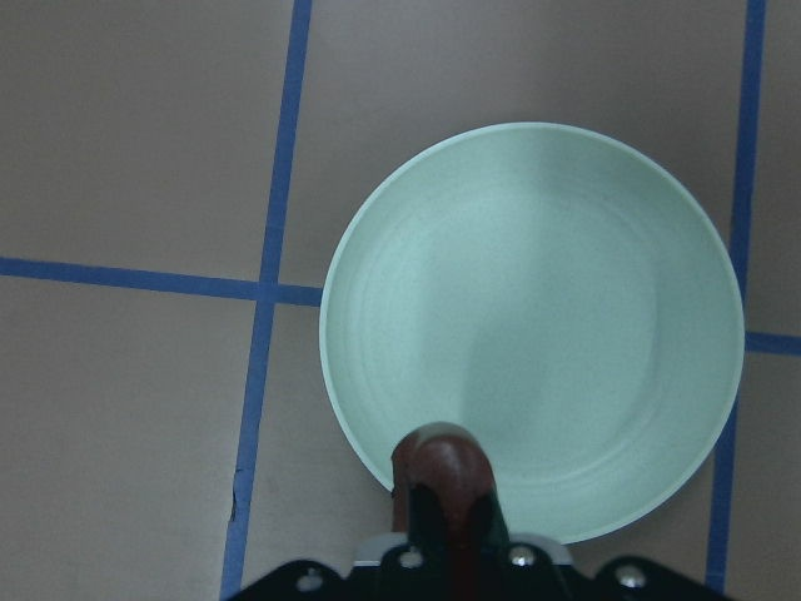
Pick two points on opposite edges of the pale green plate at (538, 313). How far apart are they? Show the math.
Real span ≈ 19.8 cm
Edges: (332, 256), (737, 394)
Span in the image = √((737 − 332)² + (394 − 256)²) = 428 px
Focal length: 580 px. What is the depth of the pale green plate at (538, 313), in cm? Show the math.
Depth = focal length × real span / span in the image = 580 × 19.8 / 428 = 26.8 cm
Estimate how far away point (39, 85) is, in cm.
31.1
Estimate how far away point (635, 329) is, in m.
0.292
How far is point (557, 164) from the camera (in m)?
0.288
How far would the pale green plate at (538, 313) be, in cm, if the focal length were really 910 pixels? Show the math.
Depth = focal length × real span / span in the image = 910 × 19.8 / 428 = 42.1 cm
